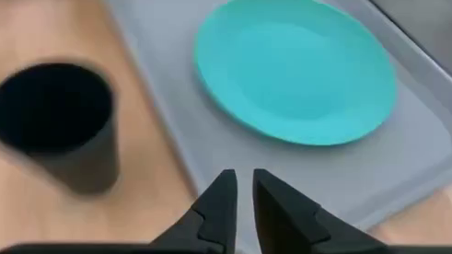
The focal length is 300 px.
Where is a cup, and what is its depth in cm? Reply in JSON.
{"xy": [50, 111], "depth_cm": 24.4}
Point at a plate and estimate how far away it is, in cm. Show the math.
Position in the image: (295, 69)
Opposite edges: (196, 39), (395, 99)
Span in the image = √((395 - 196)² + (99 - 39)²) = 208 px
Actual span ≈ 25.8 cm
Distance = focal length × actual span / span in the image = 300 × 25.8 / 208 = 37.2 cm
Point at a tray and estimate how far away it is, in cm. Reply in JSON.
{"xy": [366, 177], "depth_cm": 31.9}
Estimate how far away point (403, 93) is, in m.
0.39
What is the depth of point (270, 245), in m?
0.08
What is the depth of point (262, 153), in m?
0.32
